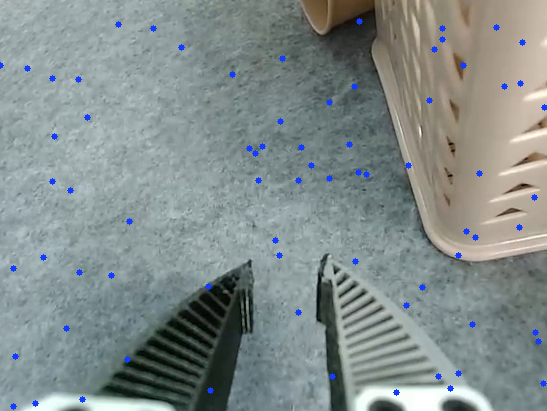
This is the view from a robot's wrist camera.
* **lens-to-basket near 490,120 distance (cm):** 11
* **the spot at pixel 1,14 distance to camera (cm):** 39
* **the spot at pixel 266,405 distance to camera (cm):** 16
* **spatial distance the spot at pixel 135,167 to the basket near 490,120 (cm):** 19
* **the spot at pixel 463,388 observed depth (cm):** 8
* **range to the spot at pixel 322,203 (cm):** 20
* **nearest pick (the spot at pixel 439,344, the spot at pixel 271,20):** spot at pixel 439,344
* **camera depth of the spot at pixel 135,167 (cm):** 25
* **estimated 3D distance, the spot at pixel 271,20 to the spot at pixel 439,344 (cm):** 22
